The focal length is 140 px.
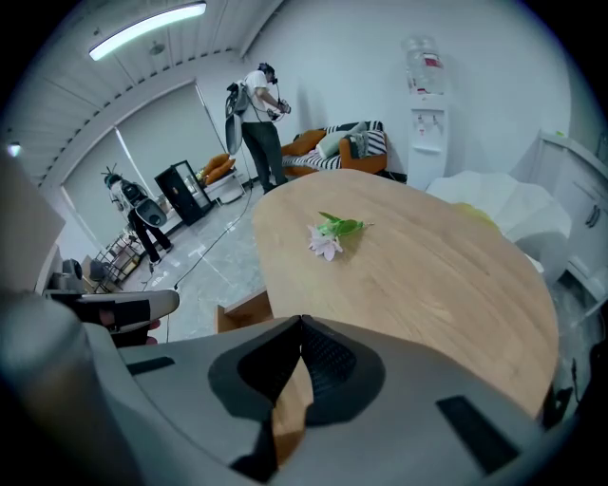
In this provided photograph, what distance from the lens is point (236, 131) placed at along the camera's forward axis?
44.46 inches

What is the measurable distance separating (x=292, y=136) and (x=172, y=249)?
2709 millimetres

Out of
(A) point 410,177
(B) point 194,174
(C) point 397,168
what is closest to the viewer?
(A) point 410,177

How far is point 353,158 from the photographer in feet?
3.348

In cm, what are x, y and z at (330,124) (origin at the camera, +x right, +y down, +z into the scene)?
(34.2, -159.0, 151.6)

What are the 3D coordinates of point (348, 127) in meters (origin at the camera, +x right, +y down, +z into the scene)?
(0.508, -1.370, 1.325)

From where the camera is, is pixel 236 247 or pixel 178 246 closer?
pixel 236 247

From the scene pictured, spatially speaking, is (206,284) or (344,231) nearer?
(344,231)

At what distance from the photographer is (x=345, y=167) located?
1.075 meters

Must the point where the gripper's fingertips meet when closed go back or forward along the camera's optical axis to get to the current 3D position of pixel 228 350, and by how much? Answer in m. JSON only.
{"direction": "back", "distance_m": 0.054}

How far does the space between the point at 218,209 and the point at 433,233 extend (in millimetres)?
2733

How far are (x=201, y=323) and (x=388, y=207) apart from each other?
3.595 ft

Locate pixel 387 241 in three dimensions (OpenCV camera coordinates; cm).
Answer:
(16.2, -1.1, 25.6)

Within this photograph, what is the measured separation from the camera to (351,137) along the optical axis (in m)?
0.928

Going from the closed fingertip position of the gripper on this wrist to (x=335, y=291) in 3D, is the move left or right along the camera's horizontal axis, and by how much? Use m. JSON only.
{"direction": "right", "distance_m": 0.057}

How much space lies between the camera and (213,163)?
174.1cm

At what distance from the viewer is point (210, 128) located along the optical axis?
1.954 metres

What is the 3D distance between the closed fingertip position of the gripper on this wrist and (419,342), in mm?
163

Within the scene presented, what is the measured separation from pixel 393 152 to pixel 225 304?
197.3cm

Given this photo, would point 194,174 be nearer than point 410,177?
No

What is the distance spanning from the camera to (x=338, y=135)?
1.142 metres

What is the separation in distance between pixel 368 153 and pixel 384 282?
1253mm

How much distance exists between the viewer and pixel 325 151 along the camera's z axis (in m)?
1.170

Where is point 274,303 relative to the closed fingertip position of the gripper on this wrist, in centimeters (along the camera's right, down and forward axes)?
(-4.3, 4.1, 12.2)

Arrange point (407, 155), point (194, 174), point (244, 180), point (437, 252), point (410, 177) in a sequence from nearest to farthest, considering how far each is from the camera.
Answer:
point (437, 252), point (410, 177), point (407, 155), point (194, 174), point (244, 180)

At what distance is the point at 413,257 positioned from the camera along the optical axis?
0.213m

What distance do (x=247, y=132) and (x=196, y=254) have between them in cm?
145.4
